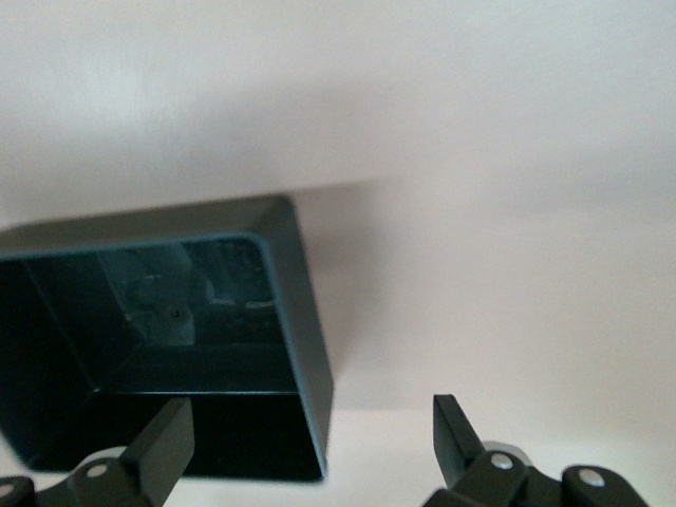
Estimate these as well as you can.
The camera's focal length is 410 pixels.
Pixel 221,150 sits 33.6 cm from the camera.
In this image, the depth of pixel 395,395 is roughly 42.1 cm.
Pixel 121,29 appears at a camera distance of 30.4 cm.
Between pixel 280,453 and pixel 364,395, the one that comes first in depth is pixel 280,453.
